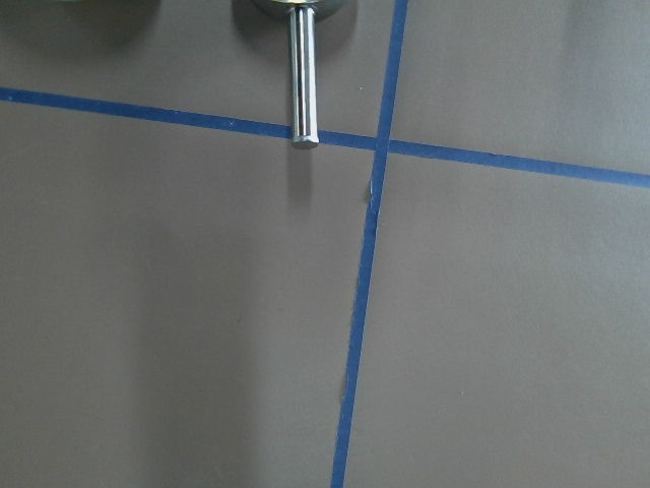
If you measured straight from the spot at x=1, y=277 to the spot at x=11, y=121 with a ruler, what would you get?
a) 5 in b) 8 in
a) 5 in
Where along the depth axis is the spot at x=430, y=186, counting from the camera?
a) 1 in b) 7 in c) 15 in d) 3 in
c) 15 in
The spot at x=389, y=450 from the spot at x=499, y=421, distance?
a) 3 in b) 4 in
b) 4 in
